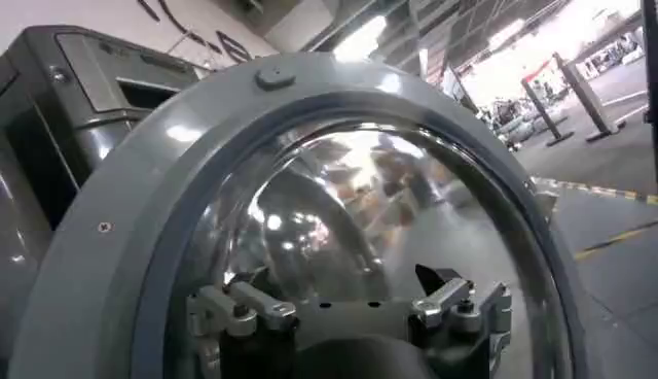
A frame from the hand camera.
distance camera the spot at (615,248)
117.7 cm.

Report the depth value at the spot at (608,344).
81.4 cm.

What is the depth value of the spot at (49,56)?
36.4 cm.

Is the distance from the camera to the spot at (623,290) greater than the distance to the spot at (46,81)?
Yes.

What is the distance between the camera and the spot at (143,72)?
45.6 cm.

